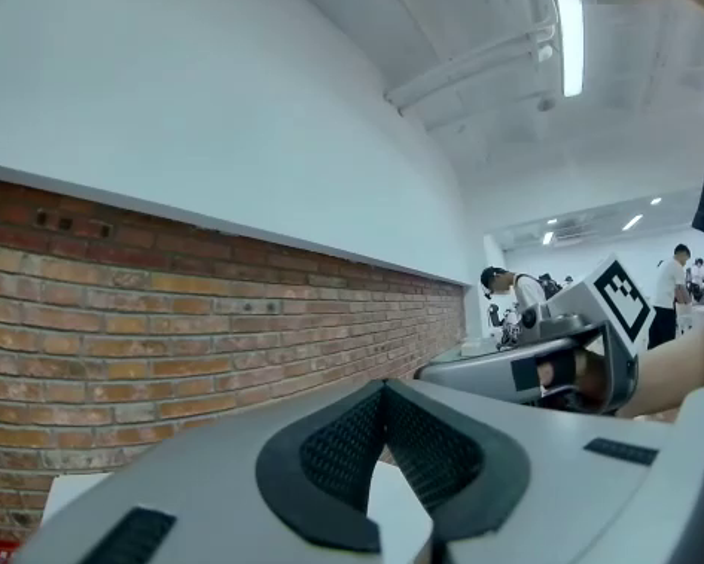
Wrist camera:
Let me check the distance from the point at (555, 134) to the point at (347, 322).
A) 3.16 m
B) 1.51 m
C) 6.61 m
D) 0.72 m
A
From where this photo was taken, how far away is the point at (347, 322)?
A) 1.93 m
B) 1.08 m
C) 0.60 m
B
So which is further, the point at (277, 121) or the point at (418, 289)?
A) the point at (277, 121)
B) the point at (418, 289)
B
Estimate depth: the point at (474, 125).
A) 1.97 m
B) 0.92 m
A
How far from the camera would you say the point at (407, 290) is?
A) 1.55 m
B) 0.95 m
A
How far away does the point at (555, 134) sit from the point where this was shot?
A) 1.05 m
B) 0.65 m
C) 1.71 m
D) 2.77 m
C
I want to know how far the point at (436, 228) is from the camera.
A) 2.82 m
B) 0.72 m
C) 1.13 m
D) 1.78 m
D
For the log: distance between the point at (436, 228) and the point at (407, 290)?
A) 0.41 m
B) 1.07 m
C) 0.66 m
C
